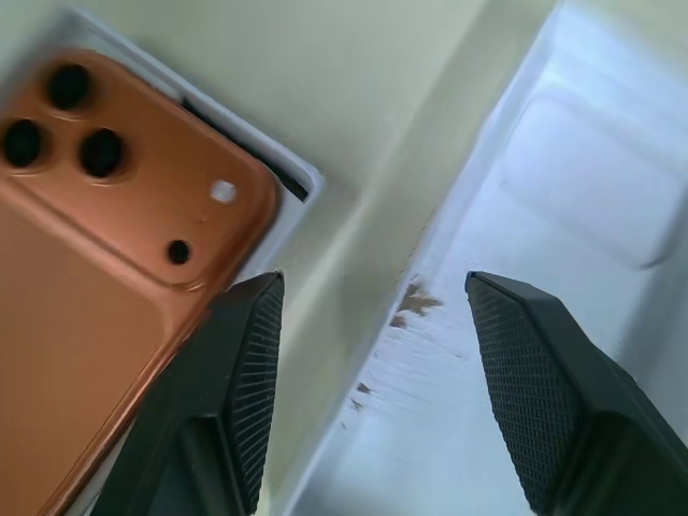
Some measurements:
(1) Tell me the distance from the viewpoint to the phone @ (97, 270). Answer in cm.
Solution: 12cm or so.
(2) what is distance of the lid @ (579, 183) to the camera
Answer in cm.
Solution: That's 16cm.
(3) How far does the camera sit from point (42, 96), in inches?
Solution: Roughly 5in from the viewpoint.
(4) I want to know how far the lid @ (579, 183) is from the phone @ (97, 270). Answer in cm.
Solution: It comes to 17cm.
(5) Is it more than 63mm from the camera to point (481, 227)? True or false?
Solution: True.
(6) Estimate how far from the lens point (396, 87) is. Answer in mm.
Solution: Looks like 160mm.
